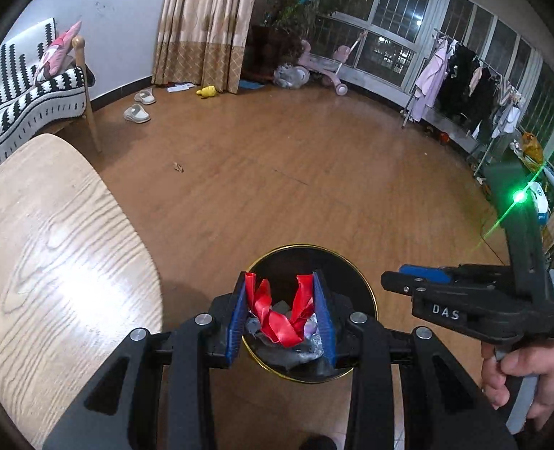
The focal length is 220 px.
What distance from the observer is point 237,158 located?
0.948m

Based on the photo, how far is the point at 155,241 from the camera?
0.613 meters

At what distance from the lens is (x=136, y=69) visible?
126.0cm

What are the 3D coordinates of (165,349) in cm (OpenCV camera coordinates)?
(-3.9, 4.4, 6.1)

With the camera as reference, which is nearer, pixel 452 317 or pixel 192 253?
pixel 452 317

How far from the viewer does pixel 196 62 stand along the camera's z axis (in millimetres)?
1350

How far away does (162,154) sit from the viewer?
880 millimetres

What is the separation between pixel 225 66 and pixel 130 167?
44.17 inches

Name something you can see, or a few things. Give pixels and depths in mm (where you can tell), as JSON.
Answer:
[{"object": "crumpled red ribbon", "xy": [278, 317]}, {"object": "striped sofa", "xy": [22, 97]}, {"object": "clothes rack", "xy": [465, 86]}, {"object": "light wooden table", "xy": [55, 248]}, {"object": "toy tricycle", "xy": [330, 73], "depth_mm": 1996}]

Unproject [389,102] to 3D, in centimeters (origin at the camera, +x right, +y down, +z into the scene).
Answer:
(150.4, -163.1, 235.2)

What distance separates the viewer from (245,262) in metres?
0.638

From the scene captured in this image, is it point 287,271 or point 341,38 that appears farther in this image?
point 341,38

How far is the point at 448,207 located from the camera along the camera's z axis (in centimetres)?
113.1

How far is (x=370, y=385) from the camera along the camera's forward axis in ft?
0.143

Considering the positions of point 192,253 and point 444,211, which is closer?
point 192,253

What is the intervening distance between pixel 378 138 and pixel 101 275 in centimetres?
179.1

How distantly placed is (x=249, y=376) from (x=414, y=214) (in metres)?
1.024

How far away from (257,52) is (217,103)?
88.6 cm
